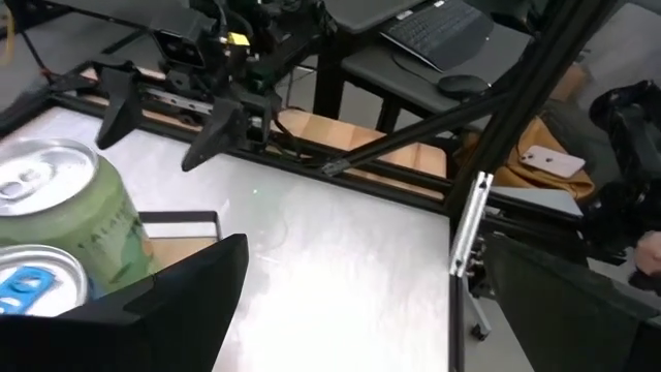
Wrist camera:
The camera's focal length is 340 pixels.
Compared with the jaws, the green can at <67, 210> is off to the left.
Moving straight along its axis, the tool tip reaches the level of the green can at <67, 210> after 5.0 centimeters.
